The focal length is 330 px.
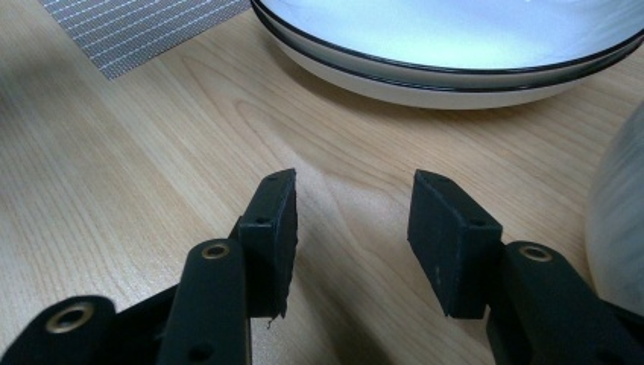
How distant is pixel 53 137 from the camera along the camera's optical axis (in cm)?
14.9

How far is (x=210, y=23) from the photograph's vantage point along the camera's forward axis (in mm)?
192

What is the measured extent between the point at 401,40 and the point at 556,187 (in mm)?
96

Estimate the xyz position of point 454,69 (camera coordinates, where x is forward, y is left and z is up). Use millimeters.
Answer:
(101, -41, 35)

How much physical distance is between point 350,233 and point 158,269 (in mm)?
67

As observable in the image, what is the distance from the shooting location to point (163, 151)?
14.2 cm

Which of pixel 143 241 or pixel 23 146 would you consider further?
pixel 23 146

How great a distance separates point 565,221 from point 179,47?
0.20m

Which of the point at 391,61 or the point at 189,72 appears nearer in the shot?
the point at 391,61

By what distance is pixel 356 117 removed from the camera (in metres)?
0.15

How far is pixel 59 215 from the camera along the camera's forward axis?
126mm

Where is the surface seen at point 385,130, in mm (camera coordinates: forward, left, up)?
(142, -27, 22)

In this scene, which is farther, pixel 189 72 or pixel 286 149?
pixel 189 72

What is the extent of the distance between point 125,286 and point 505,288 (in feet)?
0.37

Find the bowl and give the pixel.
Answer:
(618,221)

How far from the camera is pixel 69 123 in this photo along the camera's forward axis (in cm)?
15.3

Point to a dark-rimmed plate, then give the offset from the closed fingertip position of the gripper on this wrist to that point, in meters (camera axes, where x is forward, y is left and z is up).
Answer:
[457, 52], offset (0.042, -0.055, 0.068)

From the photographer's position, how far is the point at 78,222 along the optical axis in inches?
4.89

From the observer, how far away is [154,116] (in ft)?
0.50
